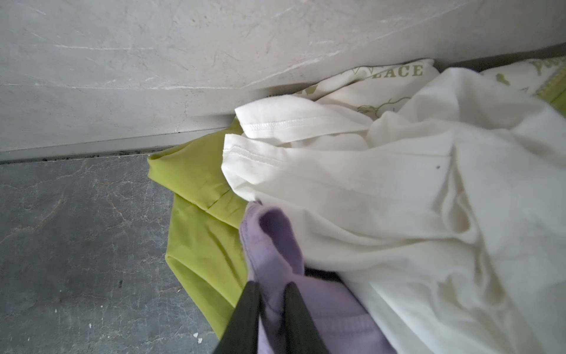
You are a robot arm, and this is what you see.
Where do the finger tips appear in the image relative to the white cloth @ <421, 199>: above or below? Below
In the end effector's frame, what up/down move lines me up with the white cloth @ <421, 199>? 3.4 cm up
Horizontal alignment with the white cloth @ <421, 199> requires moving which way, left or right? Right
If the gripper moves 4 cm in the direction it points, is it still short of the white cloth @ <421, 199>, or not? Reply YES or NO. NO
